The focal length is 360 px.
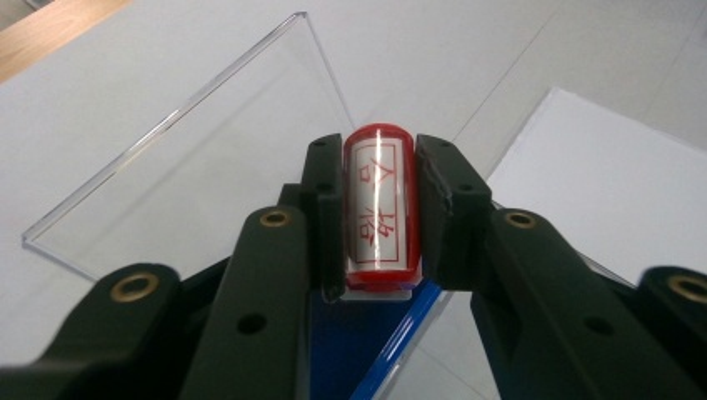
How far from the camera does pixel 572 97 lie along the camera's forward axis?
246 mm

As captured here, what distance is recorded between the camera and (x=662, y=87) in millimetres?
251

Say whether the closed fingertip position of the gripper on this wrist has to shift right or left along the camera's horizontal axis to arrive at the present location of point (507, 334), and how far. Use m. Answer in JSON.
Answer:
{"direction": "right", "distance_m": 0.026}

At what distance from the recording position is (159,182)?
0.228m

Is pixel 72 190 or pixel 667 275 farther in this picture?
pixel 72 190

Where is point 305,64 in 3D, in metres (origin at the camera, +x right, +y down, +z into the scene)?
(-0.036, -0.102, 0.271)

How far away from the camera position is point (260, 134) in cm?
24.3

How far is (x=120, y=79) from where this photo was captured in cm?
27.1

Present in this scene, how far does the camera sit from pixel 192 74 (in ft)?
0.888

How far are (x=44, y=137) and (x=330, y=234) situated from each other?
26.7cm

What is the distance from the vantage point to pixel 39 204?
8.76 inches

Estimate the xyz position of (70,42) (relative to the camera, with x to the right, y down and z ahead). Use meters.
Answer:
(-0.228, -0.127, 0.290)

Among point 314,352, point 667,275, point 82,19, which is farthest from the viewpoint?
point 82,19

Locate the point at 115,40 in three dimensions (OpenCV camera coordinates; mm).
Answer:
(-192, -129, 289)

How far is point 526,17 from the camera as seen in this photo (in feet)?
0.943

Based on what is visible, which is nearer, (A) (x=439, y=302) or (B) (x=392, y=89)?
(A) (x=439, y=302)

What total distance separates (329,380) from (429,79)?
0.206 meters

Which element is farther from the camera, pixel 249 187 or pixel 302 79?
pixel 302 79

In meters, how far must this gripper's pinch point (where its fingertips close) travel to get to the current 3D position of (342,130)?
0.141

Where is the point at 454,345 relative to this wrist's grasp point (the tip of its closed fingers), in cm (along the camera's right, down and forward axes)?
(4.5, 7.7, 7.2)

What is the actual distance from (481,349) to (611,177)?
133 mm

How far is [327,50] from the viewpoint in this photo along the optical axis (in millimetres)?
277

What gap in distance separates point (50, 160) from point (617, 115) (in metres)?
0.377

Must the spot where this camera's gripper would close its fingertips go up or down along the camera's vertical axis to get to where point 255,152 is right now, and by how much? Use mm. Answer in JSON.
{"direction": "up", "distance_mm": 26}

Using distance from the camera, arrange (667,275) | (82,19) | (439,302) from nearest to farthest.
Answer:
(667,275)
(439,302)
(82,19)

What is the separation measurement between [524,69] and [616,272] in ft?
0.500

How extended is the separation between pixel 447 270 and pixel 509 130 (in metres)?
0.180
